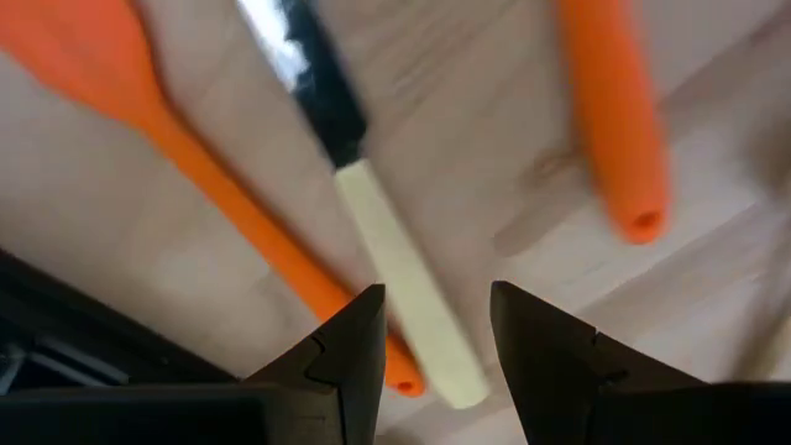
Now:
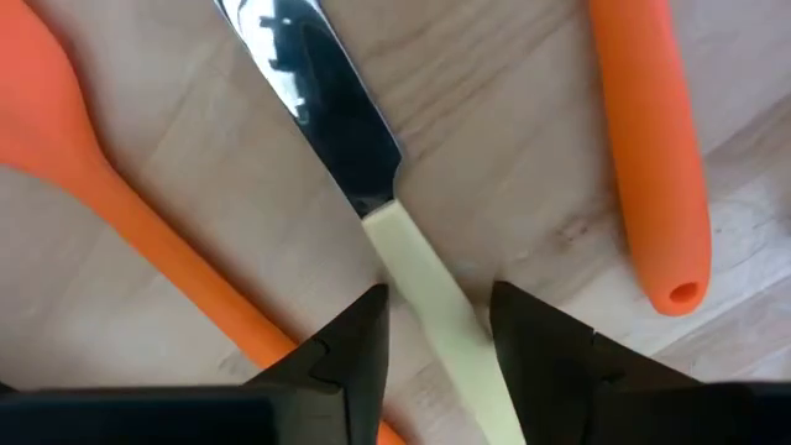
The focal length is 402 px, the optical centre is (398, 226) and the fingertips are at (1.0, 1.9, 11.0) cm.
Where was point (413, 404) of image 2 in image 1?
[411, 328]
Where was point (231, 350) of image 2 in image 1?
[264, 272]
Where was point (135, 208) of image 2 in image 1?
[189, 142]
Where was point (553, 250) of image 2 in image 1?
[531, 186]
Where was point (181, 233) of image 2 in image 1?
[224, 166]
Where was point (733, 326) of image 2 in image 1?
[701, 255]
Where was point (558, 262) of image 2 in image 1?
[537, 197]
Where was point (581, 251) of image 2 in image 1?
[556, 188]
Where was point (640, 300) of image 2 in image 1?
[611, 232]
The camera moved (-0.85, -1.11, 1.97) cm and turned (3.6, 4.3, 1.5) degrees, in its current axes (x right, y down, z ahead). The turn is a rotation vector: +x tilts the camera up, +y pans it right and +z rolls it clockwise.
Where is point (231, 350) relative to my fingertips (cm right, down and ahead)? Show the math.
In image 1: (264, 272)
Lens distortion: small
Without the rotation = (264, 272) rotated by (-3.6, -4.3, -1.5) degrees = (230, 304)
Parallax in y = 304 - 350 = -46 px
Pixels from centre = 304 - 226 = 78 px
Depth = (focal length * move down - pixels from centre * move ahead) / parallax = (402 * (-1.11) - 78 * 1.97) / (-46) = (-446.22 - 153.66) / (-46) = -599.88 / (-46) = 13.0 cm
Right of the camera = (x - centre x) * depth / focal length = (231 - 398) * 13.0 / 402 = -5.4 cm
Down from the camera = (y - centre y) * depth / focal length = (350 - 226) * 13.0 / 402 = 4.0 cm
Offset = (right, down, depth) - fingertips = (-5.4, 4.0, 13.0) - (1.0, 1.9, 11.0) = (-6.4, 2.1, 2.0) cm
Between the fingers? no
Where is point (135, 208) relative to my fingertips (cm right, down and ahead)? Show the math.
In image 1: (189, 142)
Lens distortion: small
Without the rotation = (189, 142) rotated by (-3.6, -4.3, -1.5) degrees = (150, 171)
Parallax in y = 171 - 208 = -37 px
Pixels from centre = 171 - 226 = -55 px
Depth = (focal length * move down - pixels from centre * move ahead) / parallax = (402 * (-1.11) - (-55) * 1.97) / (-37) = (-446.22 - (-108.35)) / (-37) = -337.87 / (-37) = 9.1 cm
Right of the camera = (x - centre x) * depth / focal length = (135 - 398) * 9.1 / 402 = -6.0 cm
Down from the camera = (y - centre y) * depth / focal length = (208 - 226) * 9.1 / 402 = -0.4 cm
Offset = (right, down, depth) - fingertips = (-6.0, -0.4, 9.1) - (1.0, 1.9, 11.0) = (-7.0, -2.3, -1.9) cm
Between the fingers? no
